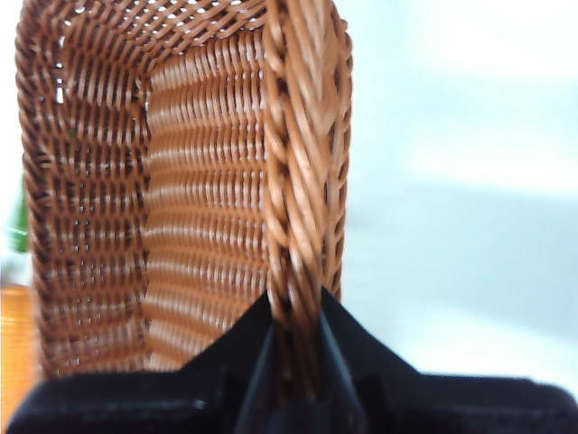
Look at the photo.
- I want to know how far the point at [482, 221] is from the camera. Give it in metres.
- 0.226 m
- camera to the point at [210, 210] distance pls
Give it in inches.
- 8.5 in
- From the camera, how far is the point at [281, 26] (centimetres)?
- 10.6 cm
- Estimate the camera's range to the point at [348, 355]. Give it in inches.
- 3.4 in
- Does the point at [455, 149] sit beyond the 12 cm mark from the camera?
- Yes
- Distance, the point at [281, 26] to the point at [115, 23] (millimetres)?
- 156 mm
